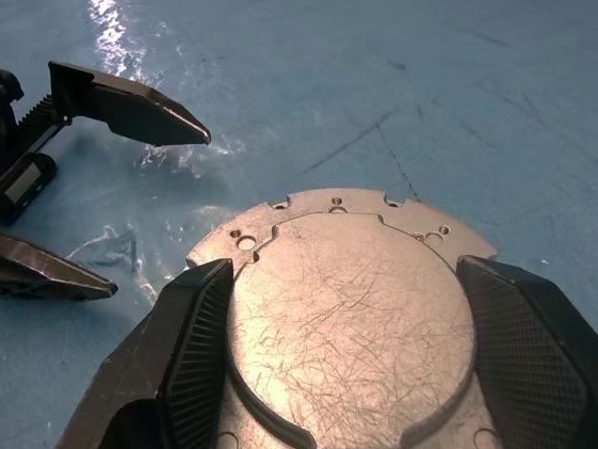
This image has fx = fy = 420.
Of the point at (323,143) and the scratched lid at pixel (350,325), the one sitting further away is the point at (323,143).
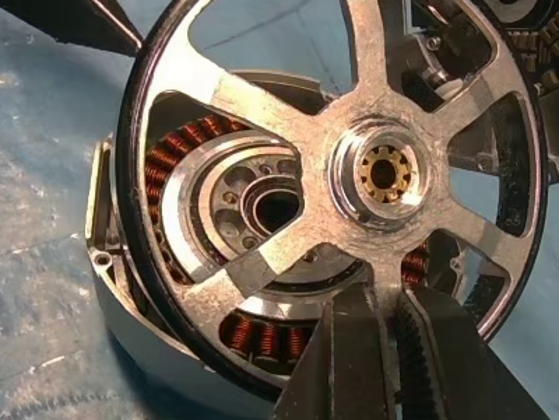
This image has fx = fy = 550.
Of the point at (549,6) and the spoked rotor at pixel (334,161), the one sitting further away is the point at (549,6).
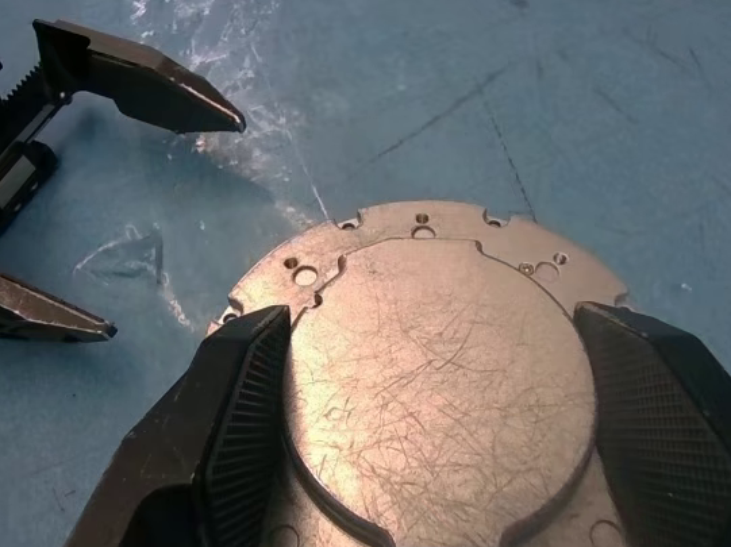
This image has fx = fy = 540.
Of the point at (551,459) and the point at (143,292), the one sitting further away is the point at (143,292).
